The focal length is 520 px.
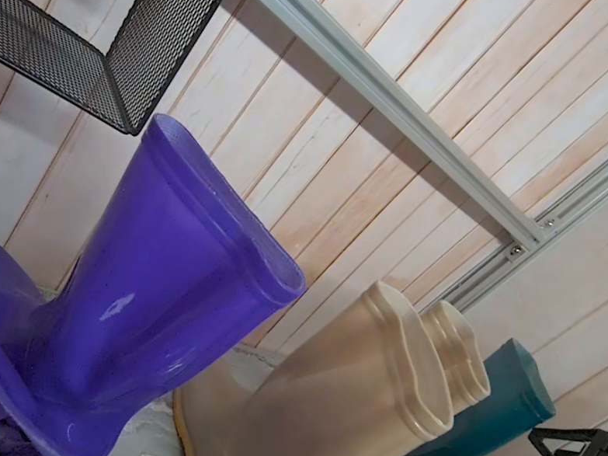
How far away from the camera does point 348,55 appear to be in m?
0.519

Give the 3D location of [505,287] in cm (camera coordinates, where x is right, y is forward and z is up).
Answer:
(32.2, 91.9, -9.9)

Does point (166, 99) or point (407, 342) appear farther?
point (166, 99)

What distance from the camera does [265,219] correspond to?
2.192 feet

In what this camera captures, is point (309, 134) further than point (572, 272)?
No

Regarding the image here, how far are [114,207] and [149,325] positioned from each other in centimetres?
8.2

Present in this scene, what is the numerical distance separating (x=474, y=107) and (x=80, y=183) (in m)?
0.481

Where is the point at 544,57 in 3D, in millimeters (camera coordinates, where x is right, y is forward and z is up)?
(276, 698, 182)

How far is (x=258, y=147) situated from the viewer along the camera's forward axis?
595 millimetres

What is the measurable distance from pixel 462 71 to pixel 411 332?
1.130ft

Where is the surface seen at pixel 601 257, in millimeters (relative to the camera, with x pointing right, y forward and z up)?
(431, 853, -49)

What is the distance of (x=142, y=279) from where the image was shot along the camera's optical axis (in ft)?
1.132

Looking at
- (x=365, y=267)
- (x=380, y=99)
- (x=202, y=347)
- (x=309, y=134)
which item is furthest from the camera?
(x=365, y=267)

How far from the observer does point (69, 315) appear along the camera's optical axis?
1.159 feet

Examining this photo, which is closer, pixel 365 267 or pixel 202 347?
pixel 202 347

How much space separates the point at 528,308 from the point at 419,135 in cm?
40.5

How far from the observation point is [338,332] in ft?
1.476

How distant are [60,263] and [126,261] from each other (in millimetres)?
263

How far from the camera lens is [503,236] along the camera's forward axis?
0.904m

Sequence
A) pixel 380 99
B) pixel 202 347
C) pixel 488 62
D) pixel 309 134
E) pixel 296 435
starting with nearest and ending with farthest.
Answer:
pixel 202 347, pixel 296 435, pixel 380 99, pixel 309 134, pixel 488 62

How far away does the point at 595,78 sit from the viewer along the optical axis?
0.757 meters

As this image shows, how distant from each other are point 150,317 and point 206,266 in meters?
0.054

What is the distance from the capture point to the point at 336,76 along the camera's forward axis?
1.918 ft
